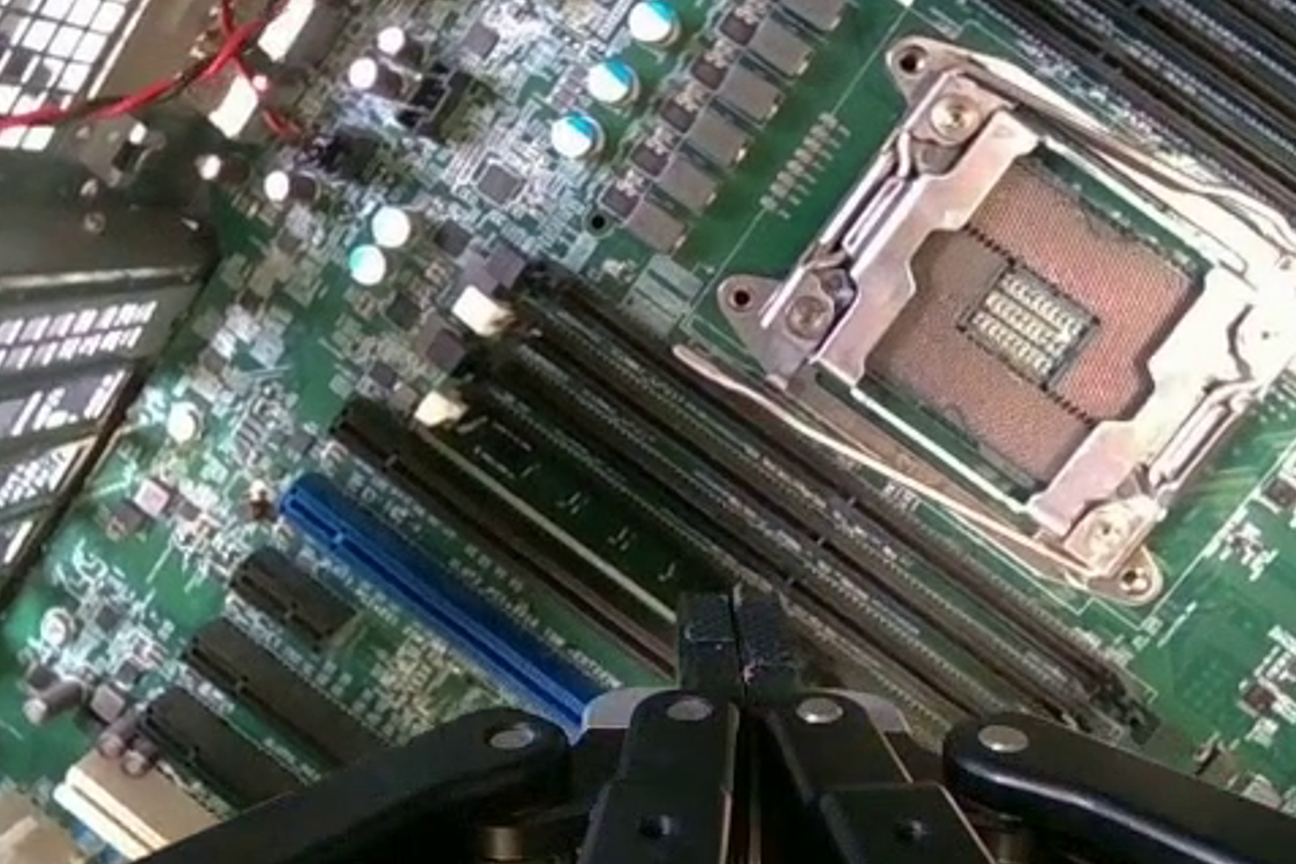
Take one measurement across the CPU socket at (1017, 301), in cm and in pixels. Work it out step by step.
Real size ≈ 8.2 cm
Edges: (851, 193), (1224, 437)
Apparent size = sqrt((1224 - 851)^2 + (437 - 193)^2) = 446 px
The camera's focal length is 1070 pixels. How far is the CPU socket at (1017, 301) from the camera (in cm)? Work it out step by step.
Depth = focal length * real size / apparent size = 1070 * 8.2 / 446 = 19.7 cm
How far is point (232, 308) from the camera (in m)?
0.229
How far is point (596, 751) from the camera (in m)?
0.111
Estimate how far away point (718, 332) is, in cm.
21.3
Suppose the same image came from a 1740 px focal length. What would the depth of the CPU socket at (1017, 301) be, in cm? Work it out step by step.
Depth = focal length * real size / apparent size = 1740 * 8.2 / 446 = 32.0 cm
